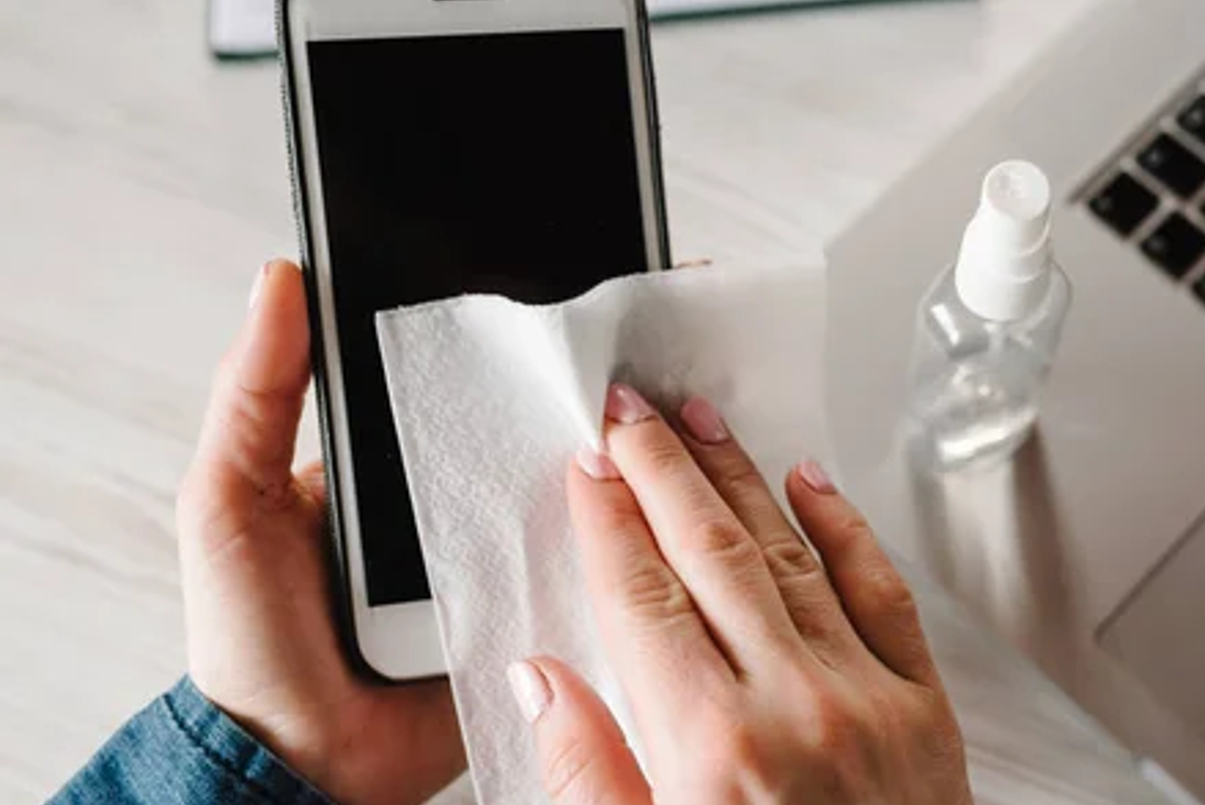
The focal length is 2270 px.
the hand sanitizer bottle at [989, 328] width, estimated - 0.033 m
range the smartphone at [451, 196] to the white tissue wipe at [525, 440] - 0.062 m
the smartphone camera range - 0.501 m
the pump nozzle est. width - 0.017 m
